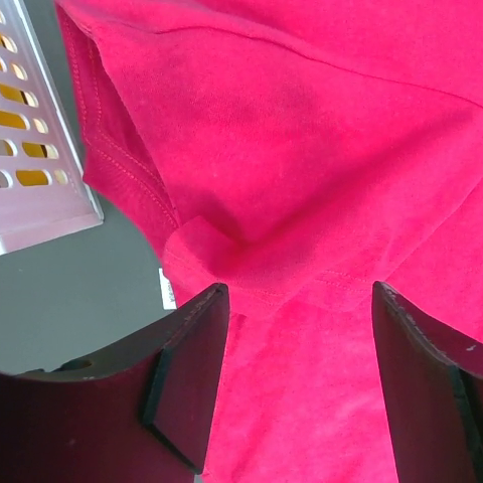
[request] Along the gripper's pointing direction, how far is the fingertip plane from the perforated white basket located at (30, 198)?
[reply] 2.9 centimetres
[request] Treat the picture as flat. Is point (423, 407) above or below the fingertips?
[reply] Below
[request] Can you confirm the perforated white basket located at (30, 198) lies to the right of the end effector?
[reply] No
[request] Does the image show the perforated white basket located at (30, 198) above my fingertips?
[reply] Yes
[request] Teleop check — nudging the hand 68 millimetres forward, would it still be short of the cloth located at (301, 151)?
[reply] Yes
